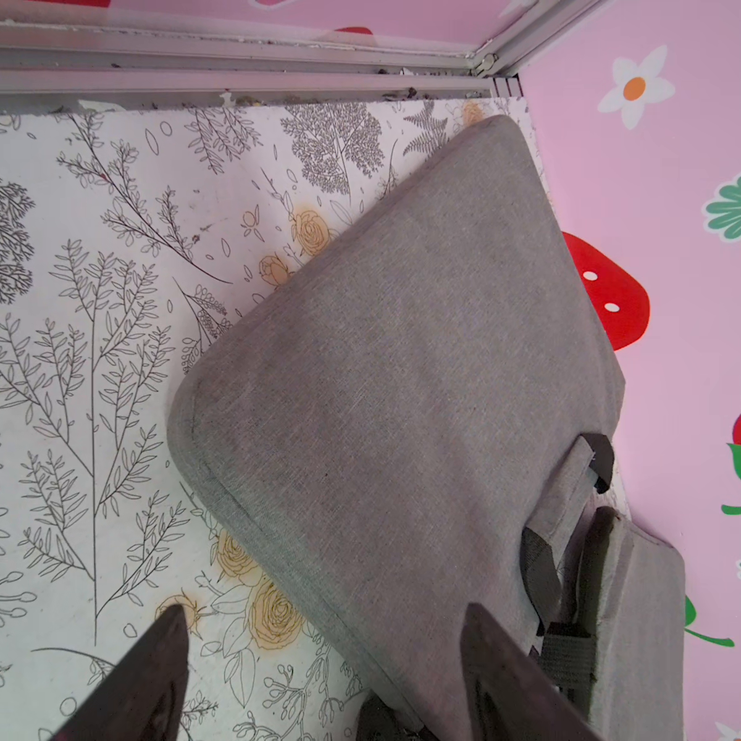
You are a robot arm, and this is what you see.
Left or right of the gripper: the grey fabric at (378, 420)?
Answer: Right.
By how much should the gripper move forward to bring its tips level with the grey fabric at (378, 420)? I need it in centimetres. No need to be exact. Say it as you would aloud.
Answer: Thirteen centimetres.
